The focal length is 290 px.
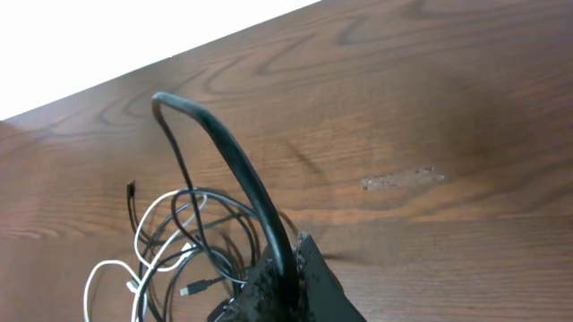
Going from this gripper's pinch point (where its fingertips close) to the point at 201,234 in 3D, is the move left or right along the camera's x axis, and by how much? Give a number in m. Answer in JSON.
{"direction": "left", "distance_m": 0.110}

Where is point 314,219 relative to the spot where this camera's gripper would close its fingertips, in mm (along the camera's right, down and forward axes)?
(35, 33, 236)

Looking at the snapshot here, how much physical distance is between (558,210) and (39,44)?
83.3 cm

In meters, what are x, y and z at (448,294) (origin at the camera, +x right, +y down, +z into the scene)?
(0.144, 0.118, 0.252)

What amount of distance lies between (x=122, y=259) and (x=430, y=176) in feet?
1.445

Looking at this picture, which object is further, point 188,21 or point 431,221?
point 188,21

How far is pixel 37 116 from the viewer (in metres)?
0.762

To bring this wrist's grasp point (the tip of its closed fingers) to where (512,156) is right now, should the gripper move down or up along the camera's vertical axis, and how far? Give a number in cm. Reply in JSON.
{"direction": "up", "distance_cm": 3.8}

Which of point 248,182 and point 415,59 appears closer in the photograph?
point 248,182

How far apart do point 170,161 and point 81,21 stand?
310 mm

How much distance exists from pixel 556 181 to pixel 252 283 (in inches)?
11.96

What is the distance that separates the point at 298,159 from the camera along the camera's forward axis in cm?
36.7

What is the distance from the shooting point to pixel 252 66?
0.467m

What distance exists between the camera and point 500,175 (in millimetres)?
267

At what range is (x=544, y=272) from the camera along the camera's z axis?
231mm

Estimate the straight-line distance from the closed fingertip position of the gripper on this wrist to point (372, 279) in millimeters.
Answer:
223

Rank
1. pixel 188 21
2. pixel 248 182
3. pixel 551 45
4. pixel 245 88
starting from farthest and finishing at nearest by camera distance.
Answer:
pixel 188 21 → pixel 245 88 → pixel 551 45 → pixel 248 182

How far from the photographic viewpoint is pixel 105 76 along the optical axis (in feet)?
2.153

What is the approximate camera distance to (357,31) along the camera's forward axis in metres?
0.401

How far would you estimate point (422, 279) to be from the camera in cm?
26.5

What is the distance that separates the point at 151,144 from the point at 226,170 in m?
0.183

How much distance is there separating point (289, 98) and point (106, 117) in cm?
42.7

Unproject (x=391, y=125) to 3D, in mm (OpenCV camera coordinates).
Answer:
(123, -39, 331)

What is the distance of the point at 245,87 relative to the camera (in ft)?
1.499

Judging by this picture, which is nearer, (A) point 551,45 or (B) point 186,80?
(A) point 551,45

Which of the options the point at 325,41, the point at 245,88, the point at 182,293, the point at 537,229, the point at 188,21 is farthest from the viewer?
the point at 188,21

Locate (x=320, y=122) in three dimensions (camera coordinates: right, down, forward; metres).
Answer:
(0.046, -0.048, 0.375)
